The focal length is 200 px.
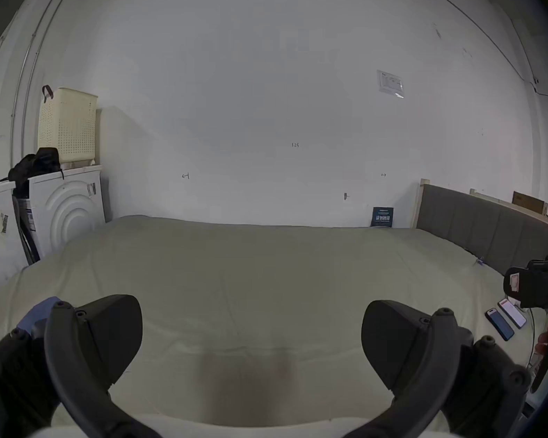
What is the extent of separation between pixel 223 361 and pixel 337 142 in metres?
1.155

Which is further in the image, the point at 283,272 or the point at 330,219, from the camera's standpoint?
the point at 330,219

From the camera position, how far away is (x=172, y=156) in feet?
3.359

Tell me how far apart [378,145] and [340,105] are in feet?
1.146

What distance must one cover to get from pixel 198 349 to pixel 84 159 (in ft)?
4.261

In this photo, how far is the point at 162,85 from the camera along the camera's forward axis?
880 mm

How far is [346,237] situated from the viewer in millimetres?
972

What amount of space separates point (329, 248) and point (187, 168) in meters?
0.889

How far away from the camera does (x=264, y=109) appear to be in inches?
39.00

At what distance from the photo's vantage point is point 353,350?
1.121 feet

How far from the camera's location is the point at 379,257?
2.486 ft

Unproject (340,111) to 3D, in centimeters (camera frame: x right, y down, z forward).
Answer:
(40.8, -62.8, 102.1)

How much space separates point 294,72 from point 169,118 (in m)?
0.787

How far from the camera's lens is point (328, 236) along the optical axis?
98.7 cm

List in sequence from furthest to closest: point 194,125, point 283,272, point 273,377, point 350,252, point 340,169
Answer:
point 340,169, point 194,125, point 350,252, point 283,272, point 273,377

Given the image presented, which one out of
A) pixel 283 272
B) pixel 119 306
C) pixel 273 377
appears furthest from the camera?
pixel 283 272

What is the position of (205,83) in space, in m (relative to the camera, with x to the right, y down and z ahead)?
(-0.379, -0.786, 0.910)

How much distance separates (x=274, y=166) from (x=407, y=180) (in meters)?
0.942

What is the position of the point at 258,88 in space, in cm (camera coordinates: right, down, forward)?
(-7.4, -73.6, 94.9)

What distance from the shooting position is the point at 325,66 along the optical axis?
3.049ft

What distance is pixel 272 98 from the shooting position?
0.972m

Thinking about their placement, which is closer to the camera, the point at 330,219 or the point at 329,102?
the point at 329,102

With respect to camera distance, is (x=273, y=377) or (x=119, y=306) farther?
(x=273, y=377)
